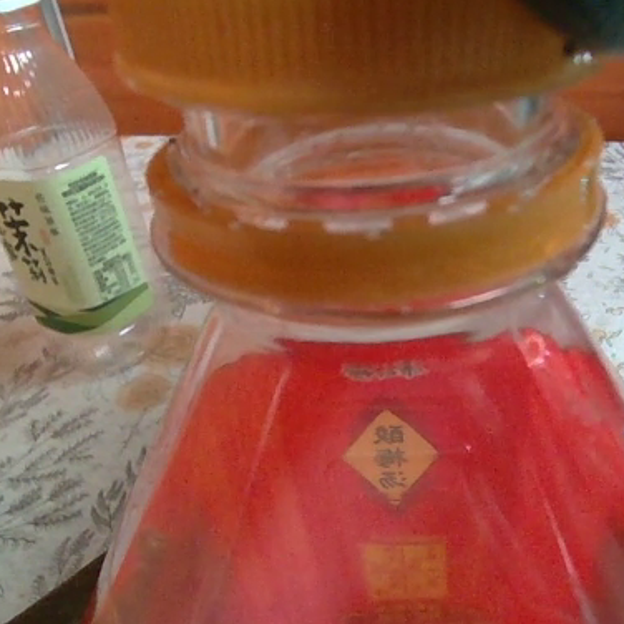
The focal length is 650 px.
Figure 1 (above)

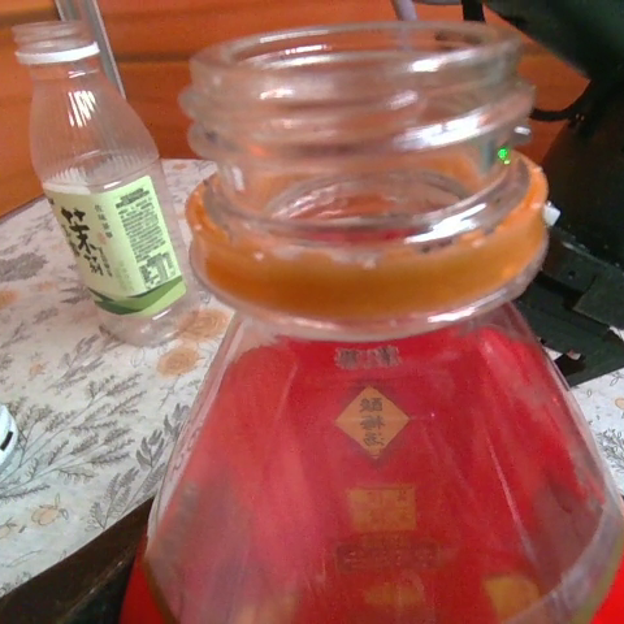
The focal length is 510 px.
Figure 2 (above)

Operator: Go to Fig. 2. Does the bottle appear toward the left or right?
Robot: left
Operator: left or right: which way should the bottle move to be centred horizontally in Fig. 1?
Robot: right
